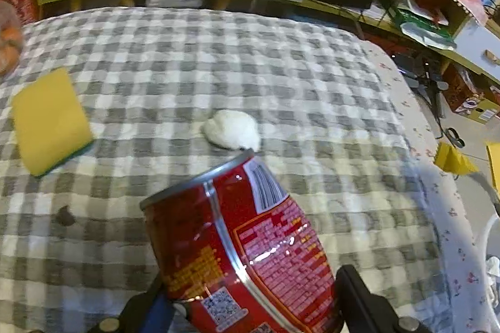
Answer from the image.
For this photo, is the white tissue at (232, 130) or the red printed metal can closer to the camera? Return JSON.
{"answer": "red printed metal can"}
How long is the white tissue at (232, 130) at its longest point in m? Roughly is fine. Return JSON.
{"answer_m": 0.04}
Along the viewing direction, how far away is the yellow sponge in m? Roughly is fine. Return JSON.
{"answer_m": 0.16}
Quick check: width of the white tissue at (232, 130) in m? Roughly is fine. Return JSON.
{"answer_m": 0.03}
